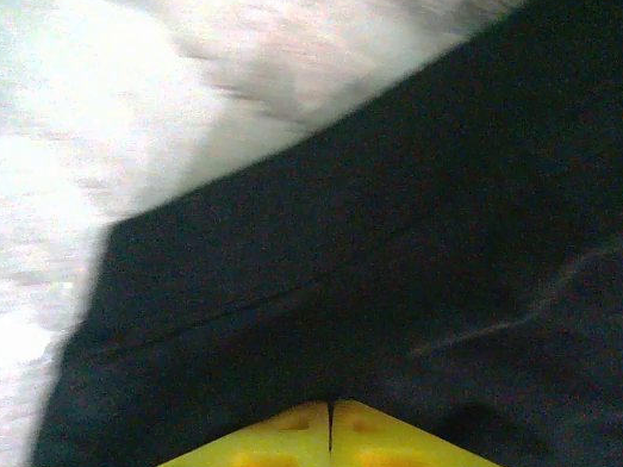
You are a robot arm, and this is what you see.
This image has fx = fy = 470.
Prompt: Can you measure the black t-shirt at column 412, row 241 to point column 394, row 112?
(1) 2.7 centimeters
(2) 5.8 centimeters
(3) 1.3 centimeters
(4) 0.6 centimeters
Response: (1)

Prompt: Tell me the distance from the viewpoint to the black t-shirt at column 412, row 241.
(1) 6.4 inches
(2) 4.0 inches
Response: (2)

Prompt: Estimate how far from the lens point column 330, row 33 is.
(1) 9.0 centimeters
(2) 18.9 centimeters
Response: (1)

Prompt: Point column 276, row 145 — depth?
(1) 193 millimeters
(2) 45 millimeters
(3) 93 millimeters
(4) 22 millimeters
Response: (3)

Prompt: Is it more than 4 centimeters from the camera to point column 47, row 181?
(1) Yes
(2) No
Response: (1)

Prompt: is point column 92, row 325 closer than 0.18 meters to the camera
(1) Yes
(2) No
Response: (1)

